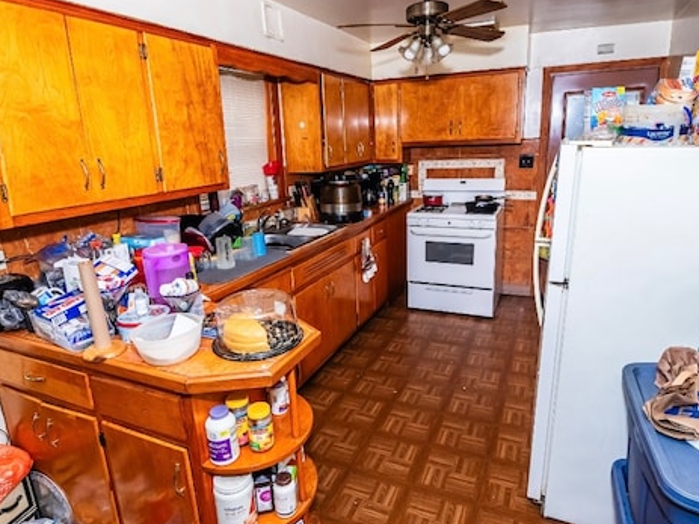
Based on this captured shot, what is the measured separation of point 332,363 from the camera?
3.28 m

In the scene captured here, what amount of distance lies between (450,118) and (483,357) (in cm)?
212

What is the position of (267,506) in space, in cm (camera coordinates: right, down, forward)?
(-27, 81, 153)

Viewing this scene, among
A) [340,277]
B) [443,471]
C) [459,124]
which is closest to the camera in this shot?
[443,471]

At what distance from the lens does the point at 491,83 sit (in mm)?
3902

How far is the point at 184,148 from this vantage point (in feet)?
7.28

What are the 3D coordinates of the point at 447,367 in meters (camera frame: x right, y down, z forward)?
(0.68, 0.73, 3.15)

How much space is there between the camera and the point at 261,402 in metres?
1.49

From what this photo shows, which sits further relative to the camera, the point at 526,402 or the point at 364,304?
the point at 364,304

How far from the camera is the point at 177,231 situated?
2252 millimetres

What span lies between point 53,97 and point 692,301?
2324 millimetres

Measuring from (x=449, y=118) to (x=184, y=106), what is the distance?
8.50ft

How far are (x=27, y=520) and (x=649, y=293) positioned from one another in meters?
2.46

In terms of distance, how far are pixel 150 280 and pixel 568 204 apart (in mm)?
1583

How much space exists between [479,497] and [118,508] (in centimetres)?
146

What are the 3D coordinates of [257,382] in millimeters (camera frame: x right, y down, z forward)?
(-262, 345, 1321)

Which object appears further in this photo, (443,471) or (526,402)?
(526,402)

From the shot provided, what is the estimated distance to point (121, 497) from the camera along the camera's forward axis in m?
1.66

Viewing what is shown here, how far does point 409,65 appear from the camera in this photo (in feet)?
13.5

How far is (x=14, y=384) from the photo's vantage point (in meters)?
1.78

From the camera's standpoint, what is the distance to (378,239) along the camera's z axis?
3849 millimetres

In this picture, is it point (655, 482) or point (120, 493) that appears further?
point (120, 493)

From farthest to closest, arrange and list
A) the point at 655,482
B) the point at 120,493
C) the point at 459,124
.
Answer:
the point at 459,124 → the point at 120,493 → the point at 655,482
